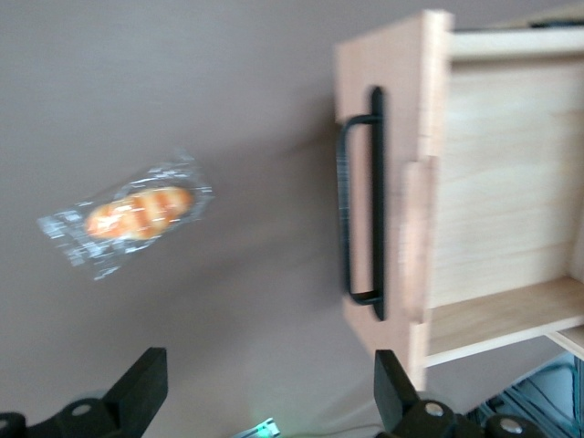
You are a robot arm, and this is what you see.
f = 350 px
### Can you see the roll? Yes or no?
yes

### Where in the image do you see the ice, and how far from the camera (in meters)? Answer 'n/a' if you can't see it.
n/a

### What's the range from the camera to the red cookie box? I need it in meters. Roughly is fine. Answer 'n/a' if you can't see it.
n/a

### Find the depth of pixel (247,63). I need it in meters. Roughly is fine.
approximately 0.46 metres

